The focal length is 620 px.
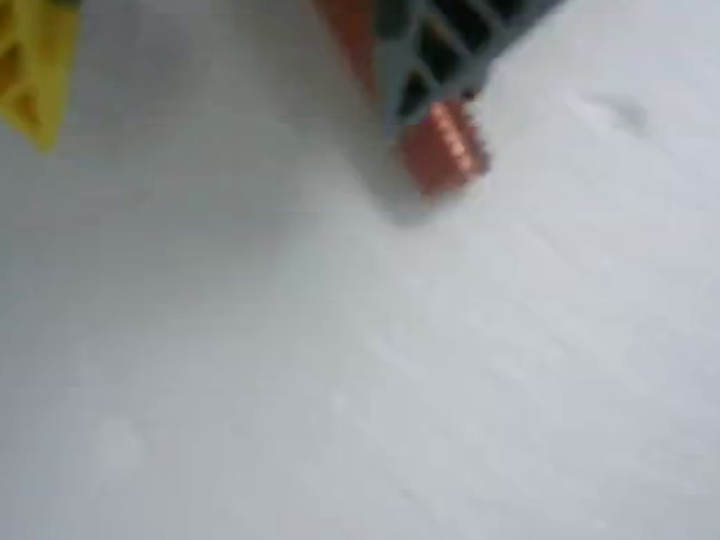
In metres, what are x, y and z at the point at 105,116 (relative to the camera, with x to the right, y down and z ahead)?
(-0.064, -0.039, 0.156)

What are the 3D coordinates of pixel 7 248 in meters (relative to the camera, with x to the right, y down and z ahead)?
(-0.090, -0.006, 0.159)

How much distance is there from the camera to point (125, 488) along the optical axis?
15.8cm

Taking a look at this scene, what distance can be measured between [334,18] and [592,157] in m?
0.069

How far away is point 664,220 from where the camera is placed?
0.493 ft

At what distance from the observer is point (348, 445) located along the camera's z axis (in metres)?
0.156

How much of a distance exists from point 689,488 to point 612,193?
72 millimetres

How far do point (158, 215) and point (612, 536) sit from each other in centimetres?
13.5

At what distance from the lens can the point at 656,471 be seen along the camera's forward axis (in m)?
0.152

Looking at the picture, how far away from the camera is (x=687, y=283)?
15.1cm

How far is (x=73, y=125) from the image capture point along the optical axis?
0.156 metres

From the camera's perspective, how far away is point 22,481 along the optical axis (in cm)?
15.9

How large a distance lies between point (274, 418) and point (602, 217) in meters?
0.094

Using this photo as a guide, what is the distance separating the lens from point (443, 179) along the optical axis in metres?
0.137
